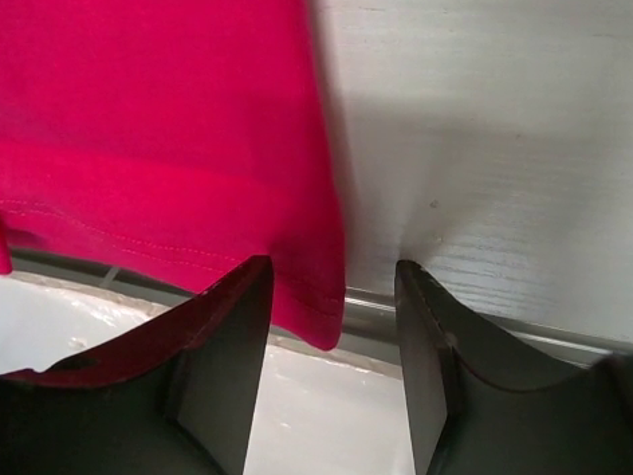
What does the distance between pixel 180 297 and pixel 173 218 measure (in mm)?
55

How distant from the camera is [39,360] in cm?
29.5

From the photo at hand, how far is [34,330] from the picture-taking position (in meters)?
0.27

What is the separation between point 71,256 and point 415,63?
0.564 feet

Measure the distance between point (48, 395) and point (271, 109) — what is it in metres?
0.09

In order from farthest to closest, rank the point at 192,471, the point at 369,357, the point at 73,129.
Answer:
the point at 369,357 > the point at 73,129 > the point at 192,471

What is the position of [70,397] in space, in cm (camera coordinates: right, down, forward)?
(-2.3, 1.5, 5.0)

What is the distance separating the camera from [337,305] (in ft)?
0.52

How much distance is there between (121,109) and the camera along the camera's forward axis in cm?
13.5

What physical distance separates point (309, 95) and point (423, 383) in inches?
2.57

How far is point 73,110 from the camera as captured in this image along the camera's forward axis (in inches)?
5.54

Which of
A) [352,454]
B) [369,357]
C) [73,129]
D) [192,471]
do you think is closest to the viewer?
[192,471]

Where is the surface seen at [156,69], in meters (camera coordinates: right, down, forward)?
(-0.037, -0.039, 0.122)

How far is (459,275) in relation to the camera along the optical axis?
0.14 metres

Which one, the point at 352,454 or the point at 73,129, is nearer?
the point at 73,129

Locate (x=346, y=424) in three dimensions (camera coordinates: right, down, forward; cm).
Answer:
(1.3, 7.9, 22.5)

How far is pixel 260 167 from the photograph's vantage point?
0.13m

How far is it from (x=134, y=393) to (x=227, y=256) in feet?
0.33

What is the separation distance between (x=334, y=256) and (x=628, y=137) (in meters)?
0.08

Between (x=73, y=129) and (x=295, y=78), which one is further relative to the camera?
(x=73, y=129)

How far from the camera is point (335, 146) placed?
0.410ft

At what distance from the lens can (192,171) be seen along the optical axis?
143 millimetres

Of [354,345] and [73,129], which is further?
[354,345]
